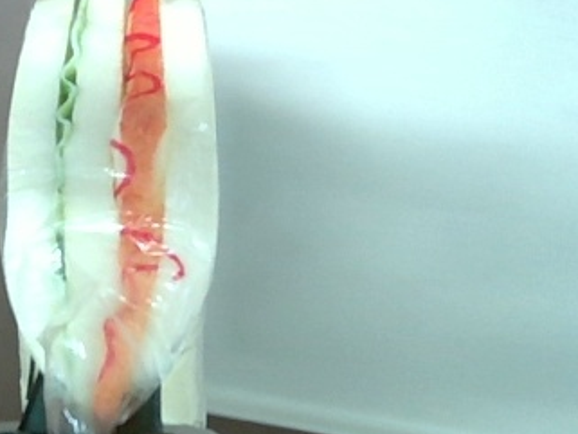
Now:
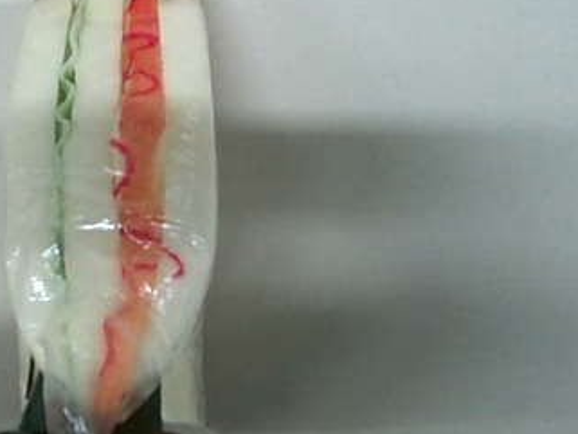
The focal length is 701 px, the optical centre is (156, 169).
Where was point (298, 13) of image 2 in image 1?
out of view
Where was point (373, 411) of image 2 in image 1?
[573, 405]
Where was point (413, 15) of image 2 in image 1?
out of view
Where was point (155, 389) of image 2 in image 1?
on the gripper
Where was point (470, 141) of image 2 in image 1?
out of view
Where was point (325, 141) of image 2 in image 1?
out of view
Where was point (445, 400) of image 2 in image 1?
out of view
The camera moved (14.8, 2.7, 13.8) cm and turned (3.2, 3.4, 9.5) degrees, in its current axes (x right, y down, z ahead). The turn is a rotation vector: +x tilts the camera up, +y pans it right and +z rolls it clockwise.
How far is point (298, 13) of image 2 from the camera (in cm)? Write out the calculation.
Match in image 1: out of view, so can't triangulate
Estimated depth ≈ 21.3 cm
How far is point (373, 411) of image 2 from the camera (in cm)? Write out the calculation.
Match in image 1: (573, 405)
Lens distortion: small
Corrected for the turn = (573, 405) rotated by (-3.2, -3.4, -9.5) degrees = (561, 372)
Shift in x = 561 - 373 = 188 px
Pixels from centre = 561 - 156 = 405 px
Depth = (focal length · move right - pixels from centre · move ahead) / shift = (701 · 14.8 - 405 · 13.8) / 188 = (10374.8 - 5589) / 188 = 4785.8 / 188 = 25.5 cm
